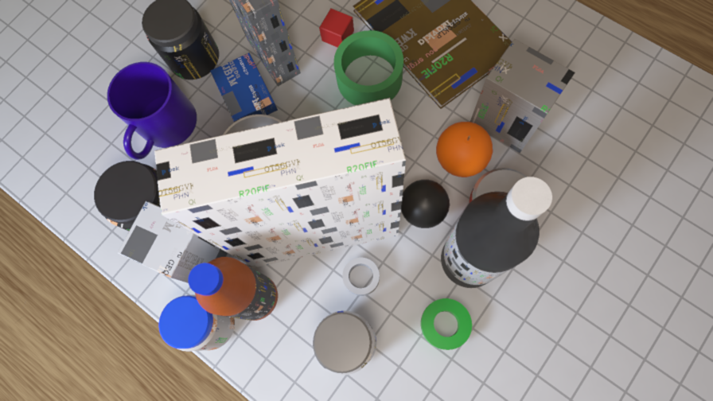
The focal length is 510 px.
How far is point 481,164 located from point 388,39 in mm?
222

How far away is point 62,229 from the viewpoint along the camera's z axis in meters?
0.719

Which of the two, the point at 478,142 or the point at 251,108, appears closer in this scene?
the point at 478,142

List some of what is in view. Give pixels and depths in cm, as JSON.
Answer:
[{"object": "jar", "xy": [193, 325], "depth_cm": 57.6}, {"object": "bottle", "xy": [495, 233], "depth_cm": 45.2}, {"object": "box", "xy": [290, 184], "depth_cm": 40.5}, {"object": "ball", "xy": [425, 204], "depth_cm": 63.3}]

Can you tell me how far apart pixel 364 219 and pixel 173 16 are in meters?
0.388

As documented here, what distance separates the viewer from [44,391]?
4.328 ft

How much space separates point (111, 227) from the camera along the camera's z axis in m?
0.715

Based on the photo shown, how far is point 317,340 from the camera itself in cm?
52.0

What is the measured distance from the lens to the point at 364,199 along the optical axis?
0.486 m

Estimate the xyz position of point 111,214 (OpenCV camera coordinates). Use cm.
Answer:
(-29.5, 1.7, 61.5)

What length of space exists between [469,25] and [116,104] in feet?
1.675

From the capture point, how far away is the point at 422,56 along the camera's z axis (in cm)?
74.6

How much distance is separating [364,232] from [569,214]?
0.281 metres

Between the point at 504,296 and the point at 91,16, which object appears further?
the point at 91,16

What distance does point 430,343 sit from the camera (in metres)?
0.631

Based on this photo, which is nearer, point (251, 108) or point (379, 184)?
point (379, 184)

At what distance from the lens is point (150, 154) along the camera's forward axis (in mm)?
742

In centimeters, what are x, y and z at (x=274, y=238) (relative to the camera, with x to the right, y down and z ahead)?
(-9.0, 4.1, 55.6)
